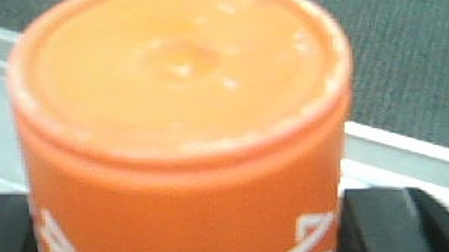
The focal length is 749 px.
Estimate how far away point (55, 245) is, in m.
0.09
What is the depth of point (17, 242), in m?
0.10
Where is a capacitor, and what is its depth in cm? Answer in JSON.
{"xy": [181, 154], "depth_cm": 7.2}
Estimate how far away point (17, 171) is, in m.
0.19
